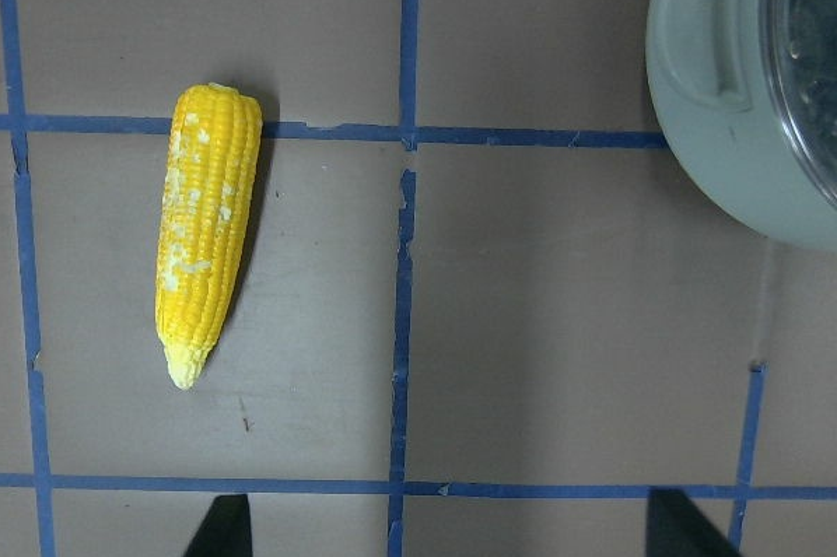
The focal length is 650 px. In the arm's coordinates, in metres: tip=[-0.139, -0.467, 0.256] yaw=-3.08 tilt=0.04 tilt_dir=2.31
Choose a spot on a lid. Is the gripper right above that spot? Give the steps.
Lid: at (813, 116)
Where the gripper would land: (404, 304)
Error right in the image ≈ 0.178 m
Error up in the image ≈ 0.104 m
Image right, in the arm's axes = (cos(yaw), sin(yaw)) = (cos(-3.08), sin(-3.08)) = (-0.998, -0.062)
Image up, in the arm's axes = (-sin(yaw), cos(yaw)) = (0.062, -0.998)
Move = error right * image right + error up * image up = 0.178 * (-0.998, -0.062) + 0.104 * (0.062, -0.998) = (-0.171, -0.115) m
Goal = tip + move = (-0.139, -0.467) + (-0.171, -0.115) = (-0.310, -0.582) m
Distance to move = sqrt((-0.171)^2 + (-0.115)^2) = 0.206 m
Lined up (within 0.02 m)? 0.206 >= 0.02, so no
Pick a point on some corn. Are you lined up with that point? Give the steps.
Corn: at (216, 123)
Where the gripper would land: (404, 304)
Error right in the image ≈ -0.101 m
Error up in the image ≈ 0.112 m
Image right, in the arm's axes = (cos(yaw), sin(yaw)) = (cos(-3.08), sin(-3.08)) = (-0.998, -0.062)
Image up, in the arm's axes = (-sin(yaw), cos(yaw)) = (0.062, -0.998)
Move = error right * image right + error up * image up = -0.101 * (-0.998, -0.062) + 0.112 * (0.062, -0.998) = (0.108, -0.106) m
Goal = tip + move = (-0.139, -0.467) + (0.108, -0.106) = (-0.031, -0.573) m
Distance to move = sqrt(0.108^2 + (-0.106)^2) = 0.151 m
Lined up (within 0.02 m)? 0.151 >= 0.02, so no
